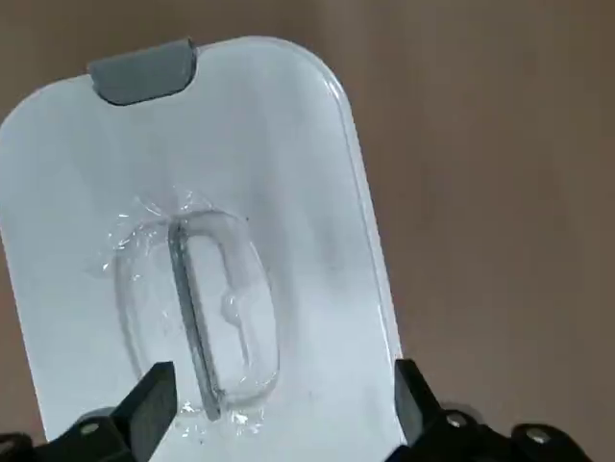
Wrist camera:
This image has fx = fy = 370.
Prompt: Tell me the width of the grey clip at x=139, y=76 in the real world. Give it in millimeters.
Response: 28 millimeters

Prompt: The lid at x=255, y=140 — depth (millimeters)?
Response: 221 millimeters

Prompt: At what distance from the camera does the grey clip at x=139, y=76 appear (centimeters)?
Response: 21.9 centimeters

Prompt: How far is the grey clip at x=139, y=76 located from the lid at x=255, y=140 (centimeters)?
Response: 7.8 centimeters

